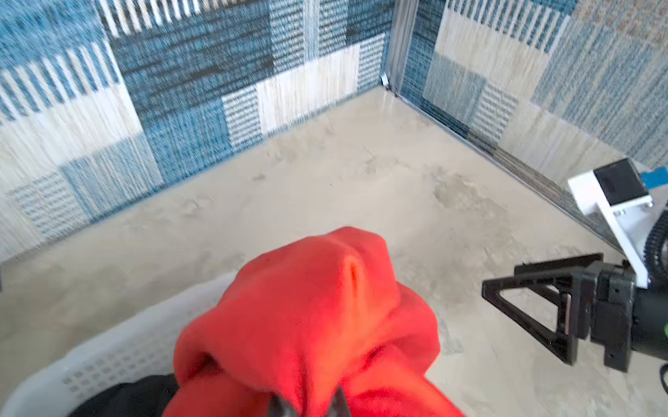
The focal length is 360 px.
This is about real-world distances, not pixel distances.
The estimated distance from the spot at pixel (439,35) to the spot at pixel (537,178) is 0.324m.
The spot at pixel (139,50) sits 0.479m from the camera.
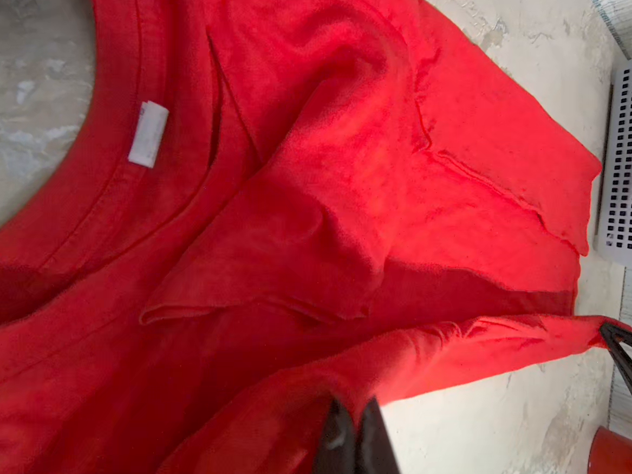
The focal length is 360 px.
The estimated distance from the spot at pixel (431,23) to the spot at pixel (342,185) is 0.148m.
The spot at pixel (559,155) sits 0.392m from the camera.
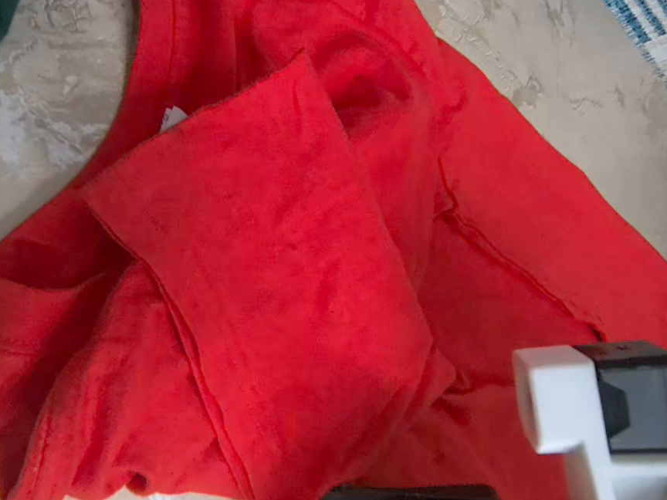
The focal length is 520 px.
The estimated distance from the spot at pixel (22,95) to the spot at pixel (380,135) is 0.164m.
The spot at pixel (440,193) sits 0.335m from the camera.
